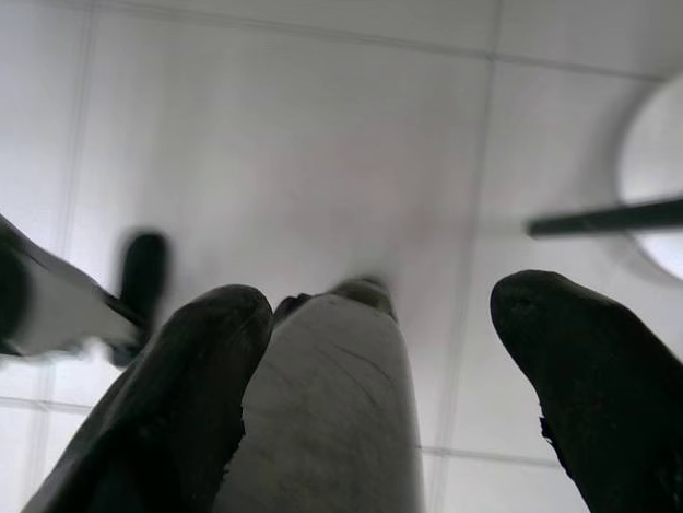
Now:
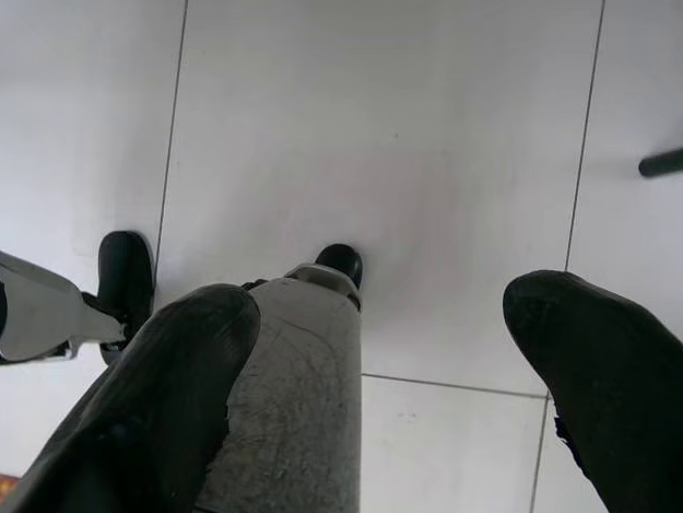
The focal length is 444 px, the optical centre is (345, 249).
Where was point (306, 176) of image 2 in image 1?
[188, 253]
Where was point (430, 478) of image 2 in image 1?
out of view
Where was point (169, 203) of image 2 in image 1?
hidden
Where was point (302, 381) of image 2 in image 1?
on the gripper
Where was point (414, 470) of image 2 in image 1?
out of view
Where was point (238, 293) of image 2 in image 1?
on the gripper
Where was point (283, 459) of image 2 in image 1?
on the gripper
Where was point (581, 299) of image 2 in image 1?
on the gripper
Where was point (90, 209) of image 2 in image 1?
out of view
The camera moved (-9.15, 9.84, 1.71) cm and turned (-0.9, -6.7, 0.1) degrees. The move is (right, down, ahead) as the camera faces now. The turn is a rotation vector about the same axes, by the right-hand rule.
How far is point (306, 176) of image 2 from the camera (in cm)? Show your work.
Match in image 1: (188, 253)
Lens distortion: small
Corrected for the turn = (188, 253) rotated by (0.9, 6.7, -0.1) degrees = (244, 246)
Shift in y = 246 − 176 = 70 px
Pixels from centre = 246 − 249 = -3 px
Depth = (focal length × move down − pixels from centre × move ahead) / shift = (444 × 9.84 − (-3) × 1.71) / 70 = (4368.96 − (-5.13)) / 70 = 4374.09 / 70 = 62.5 cm
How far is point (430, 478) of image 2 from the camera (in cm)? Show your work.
Match in image 1: out of view, so can't triangulate
Depth ≈ 60.8 cm
